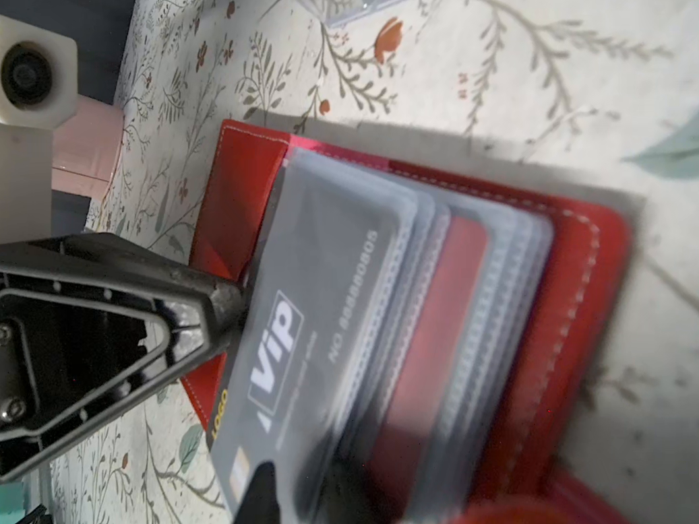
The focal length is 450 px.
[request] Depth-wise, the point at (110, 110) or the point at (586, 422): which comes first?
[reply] point at (586, 422)
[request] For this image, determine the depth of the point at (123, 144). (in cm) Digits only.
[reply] 37.2
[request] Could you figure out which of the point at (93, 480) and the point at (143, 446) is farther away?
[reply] point at (93, 480)
